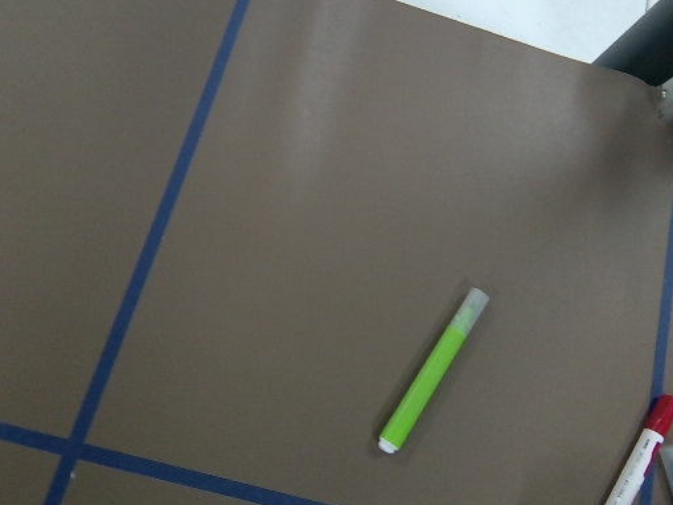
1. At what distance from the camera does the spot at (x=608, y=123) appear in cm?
51.5
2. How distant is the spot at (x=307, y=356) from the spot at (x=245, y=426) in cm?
6.3
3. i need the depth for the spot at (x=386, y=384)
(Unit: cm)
44.1
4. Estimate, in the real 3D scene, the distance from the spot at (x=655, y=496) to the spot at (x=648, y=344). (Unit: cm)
11.2
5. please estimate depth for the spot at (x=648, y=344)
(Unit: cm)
47.7
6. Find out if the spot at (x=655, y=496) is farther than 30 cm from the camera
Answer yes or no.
yes
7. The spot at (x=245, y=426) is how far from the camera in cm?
42.1
